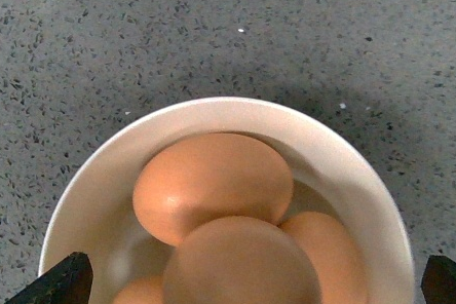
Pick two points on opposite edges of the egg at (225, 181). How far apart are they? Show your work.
Actual size ≈ 5.6 cm
Opposite edges: (132, 202), (289, 168)
Size in the image = √((289 − 132)² + (202 − 168)²) = 161 px
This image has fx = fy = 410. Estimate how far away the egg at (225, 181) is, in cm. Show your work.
Depth = focal length × actual size ÷ size in the image = 410 × 5.6 ÷ 161 = 14.3 cm
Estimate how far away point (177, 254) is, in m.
0.11
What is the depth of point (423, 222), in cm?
17.8
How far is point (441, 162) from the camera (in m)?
0.18
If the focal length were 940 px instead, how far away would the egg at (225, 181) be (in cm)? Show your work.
Depth = focal length × actual size ÷ size in the image = 940 × 5.6 ÷ 161 = 32.7 cm
